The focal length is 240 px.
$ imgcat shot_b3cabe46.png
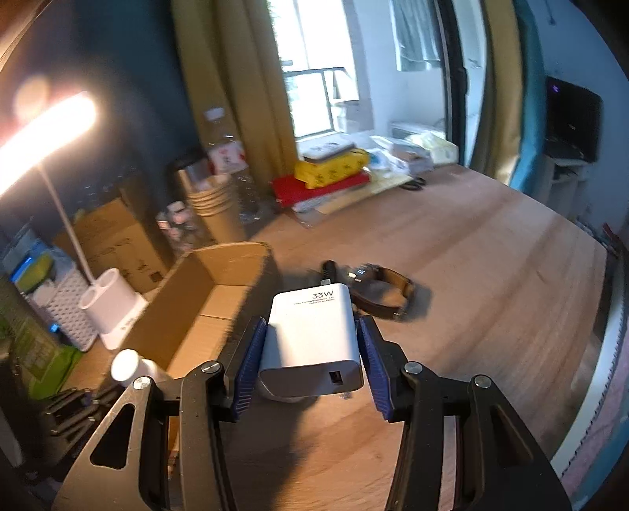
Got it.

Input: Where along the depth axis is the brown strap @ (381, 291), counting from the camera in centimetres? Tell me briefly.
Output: The scene depth at the brown strap @ (381, 291) is 27.3 centimeters.
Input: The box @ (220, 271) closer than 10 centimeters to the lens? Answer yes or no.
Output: No
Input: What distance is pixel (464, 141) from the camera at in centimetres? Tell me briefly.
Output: Pixel (464, 141) appears at a camera distance of 86.3 centimeters.
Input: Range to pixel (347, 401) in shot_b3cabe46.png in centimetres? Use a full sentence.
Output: Relative to the camera, pixel (347, 401) in shot_b3cabe46.png sits at a depth of 18.4 centimeters.
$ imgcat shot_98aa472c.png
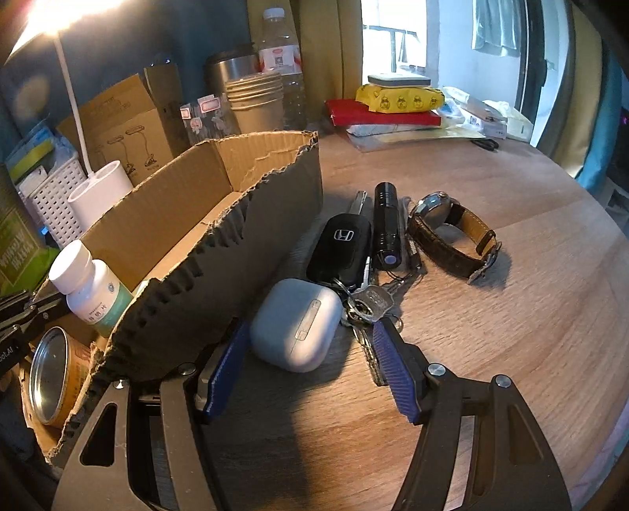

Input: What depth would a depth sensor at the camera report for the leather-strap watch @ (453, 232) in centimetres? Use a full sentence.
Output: The distance between the lens and the leather-strap watch @ (453, 232) is 18.3 centimeters.
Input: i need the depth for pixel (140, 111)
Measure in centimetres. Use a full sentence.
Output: From where the picture was taken, pixel (140, 111) is about 20.1 centimeters away.
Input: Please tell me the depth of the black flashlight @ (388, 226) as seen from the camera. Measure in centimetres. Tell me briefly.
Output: The black flashlight @ (388, 226) sits 17.1 centimeters from the camera.
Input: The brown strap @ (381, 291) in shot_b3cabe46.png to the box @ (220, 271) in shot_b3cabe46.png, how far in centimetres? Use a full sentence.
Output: The 3D distance between the brown strap @ (381, 291) in shot_b3cabe46.png and the box @ (220, 271) in shot_b3cabe46.png comes to 20.7 centimeters.
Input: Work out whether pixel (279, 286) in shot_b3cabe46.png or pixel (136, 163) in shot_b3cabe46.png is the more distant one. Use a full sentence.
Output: Comparing pixel (136, 163) in shot_b3cabe46.png and pixel (279, 286) in shot_b3cabe46.png, the more distant object is pixel (136, 163) in shot_b3cabe46.png.
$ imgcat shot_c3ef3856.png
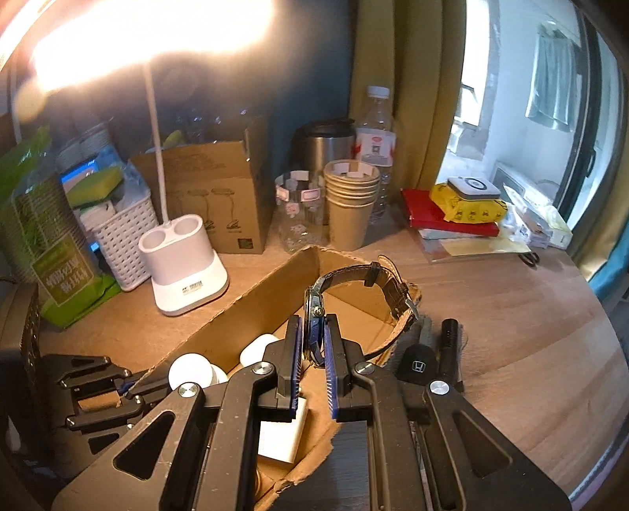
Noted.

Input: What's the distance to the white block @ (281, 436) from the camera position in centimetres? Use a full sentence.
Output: Along the camera's viewing axis, the white block @ (281, 436) is 14.3 centimeters out.
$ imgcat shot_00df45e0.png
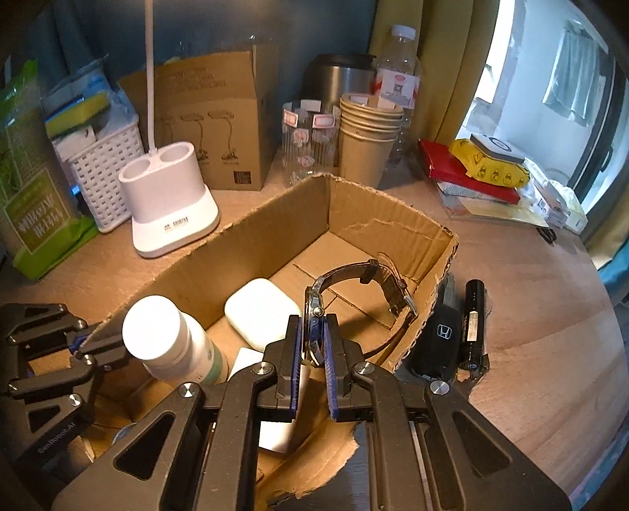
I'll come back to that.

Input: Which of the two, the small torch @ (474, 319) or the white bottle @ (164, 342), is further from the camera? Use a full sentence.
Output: Between the small torch @ (474, 319) and the white bottle @ (164, 342), the greater distance from the camera belongs to the small torch.
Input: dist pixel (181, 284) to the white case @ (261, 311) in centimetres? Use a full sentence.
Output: The 3D distance between pixel (181, 284) and the white case @ (261, 311) comes to 5.8 centimeters.
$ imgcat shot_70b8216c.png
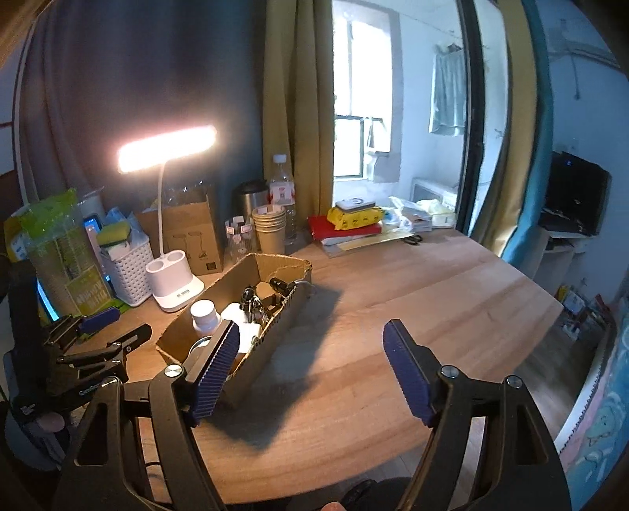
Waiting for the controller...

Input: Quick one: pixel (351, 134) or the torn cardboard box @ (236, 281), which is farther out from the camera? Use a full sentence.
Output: Of the torn cardboard box @ (236, 281) and pixel (351, 134), the one sitting further away is pixel (351, 134).
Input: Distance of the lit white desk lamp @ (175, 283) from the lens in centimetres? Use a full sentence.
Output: From where the picture was taken, the lit white desk lamp @ (175, 283) is about 43.1 centimeters away.
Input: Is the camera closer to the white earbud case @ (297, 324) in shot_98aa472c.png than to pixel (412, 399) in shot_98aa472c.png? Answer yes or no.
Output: No
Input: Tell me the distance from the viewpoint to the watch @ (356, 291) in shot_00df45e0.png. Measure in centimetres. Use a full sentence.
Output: The scene depth at the watch @ (356, 291) in shot_00df45e0.png is 20.1 centimeters.
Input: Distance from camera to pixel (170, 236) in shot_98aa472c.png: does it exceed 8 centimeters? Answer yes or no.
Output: Yes
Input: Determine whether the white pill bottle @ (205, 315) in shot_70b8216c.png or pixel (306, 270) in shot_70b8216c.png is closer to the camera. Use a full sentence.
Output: Of the white pill bottle @ (205, 315) in shot_70b8216c.png and pixel (306, 270) in shot_70b8216c.png, the lower depth value goes to the white pill bottle @ (205, 315) in shot_70b8216c.png.
